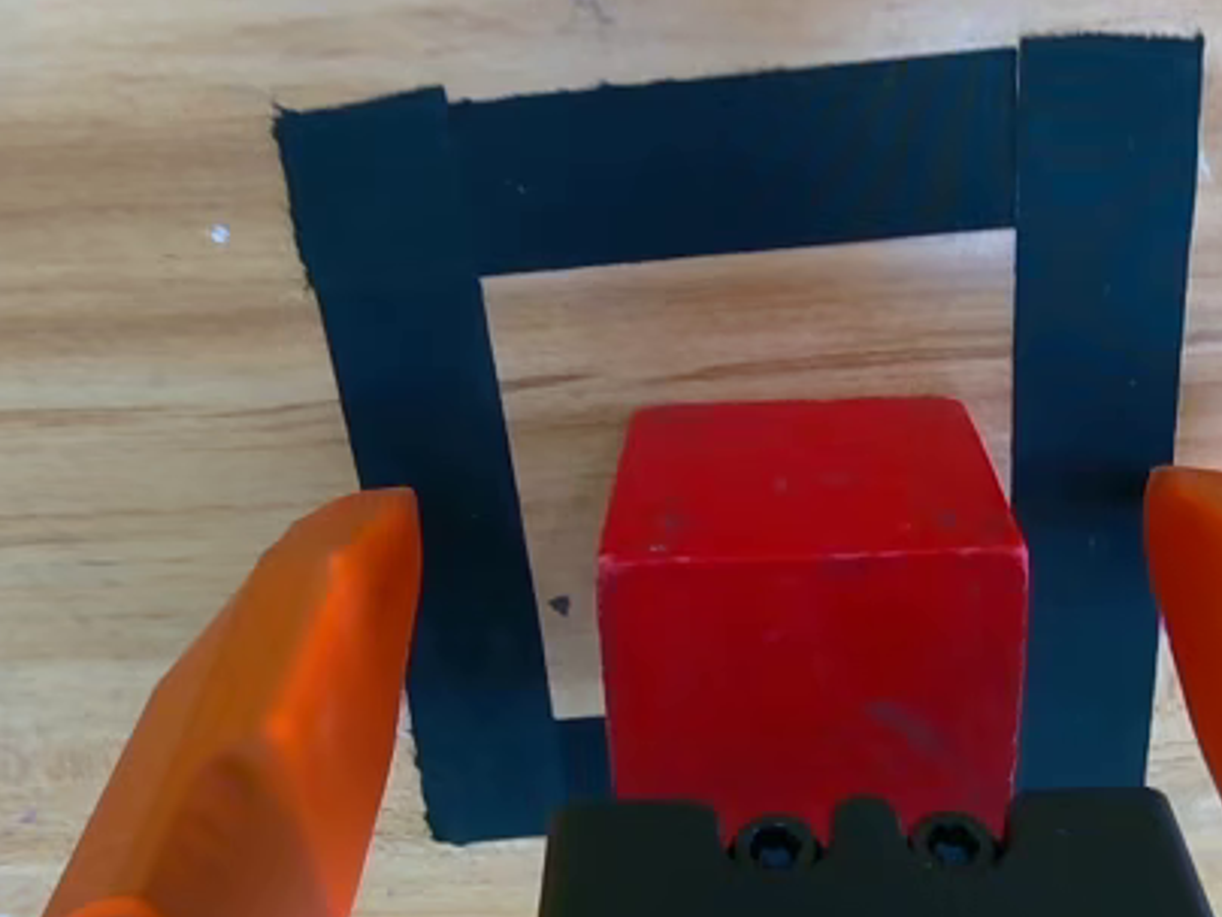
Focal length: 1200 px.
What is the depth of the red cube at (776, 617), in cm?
10.8
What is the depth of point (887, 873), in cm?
7.4
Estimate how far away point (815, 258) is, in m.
0.138
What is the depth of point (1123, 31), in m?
0.127
